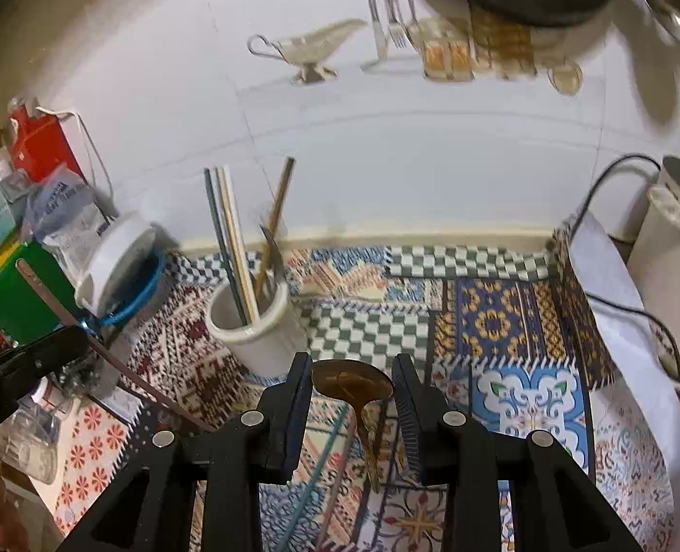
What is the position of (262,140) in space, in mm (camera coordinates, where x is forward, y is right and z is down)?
(341, -99, -173)

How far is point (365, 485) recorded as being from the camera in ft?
0.70

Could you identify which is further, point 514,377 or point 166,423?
point 166,423

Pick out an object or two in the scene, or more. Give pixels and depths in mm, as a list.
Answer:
- gold spoon (352, 382): 110 mm
- cup (256, 327): 256 mm
- table (501, 318): 307 mm

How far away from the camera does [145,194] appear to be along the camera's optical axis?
1.425ft

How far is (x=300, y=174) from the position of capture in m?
0.37

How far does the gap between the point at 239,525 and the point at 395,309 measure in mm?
324

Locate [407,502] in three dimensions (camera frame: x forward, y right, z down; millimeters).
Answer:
(195, 57, 193)

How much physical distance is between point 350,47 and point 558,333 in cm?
39.0

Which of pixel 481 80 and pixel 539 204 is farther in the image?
pixel 539 204

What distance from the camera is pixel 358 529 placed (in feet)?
0.60

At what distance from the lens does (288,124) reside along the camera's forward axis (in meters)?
0.32

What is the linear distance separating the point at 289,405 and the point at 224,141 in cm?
37.3

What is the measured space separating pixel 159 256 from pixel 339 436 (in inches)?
17.47

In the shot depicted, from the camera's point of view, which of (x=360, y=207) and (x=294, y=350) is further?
(x=360, y=207)

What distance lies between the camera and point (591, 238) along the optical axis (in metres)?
0.23

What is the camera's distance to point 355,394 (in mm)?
109

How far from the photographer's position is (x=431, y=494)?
0.639 ft
